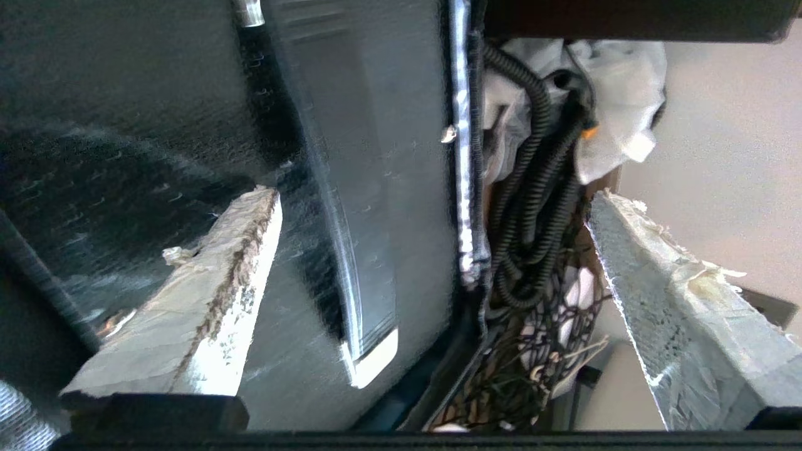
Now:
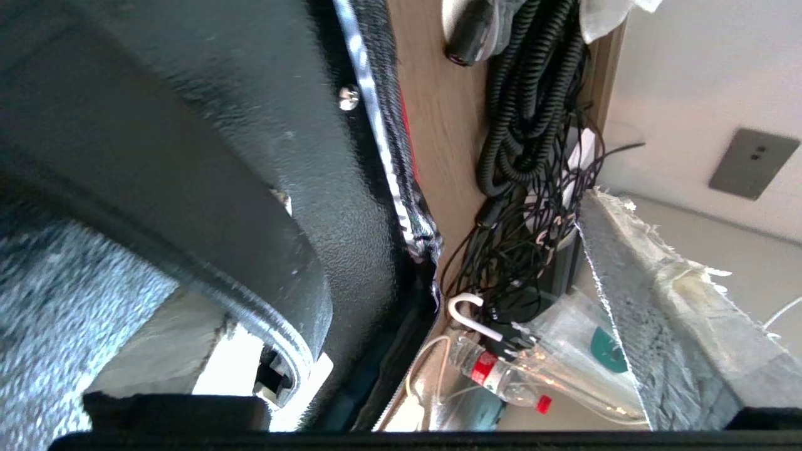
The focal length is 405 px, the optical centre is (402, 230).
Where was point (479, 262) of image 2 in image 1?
[469, 393]
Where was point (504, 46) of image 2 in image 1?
[508, 174]
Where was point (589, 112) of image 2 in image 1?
[588, 254]
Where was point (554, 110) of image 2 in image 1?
[552, 239]
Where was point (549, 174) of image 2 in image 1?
[547, 307]
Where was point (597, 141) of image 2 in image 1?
[595, 283]
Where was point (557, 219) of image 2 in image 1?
[555, 355]
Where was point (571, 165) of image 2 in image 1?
[569, 302]
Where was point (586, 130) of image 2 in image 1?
[584, 270]
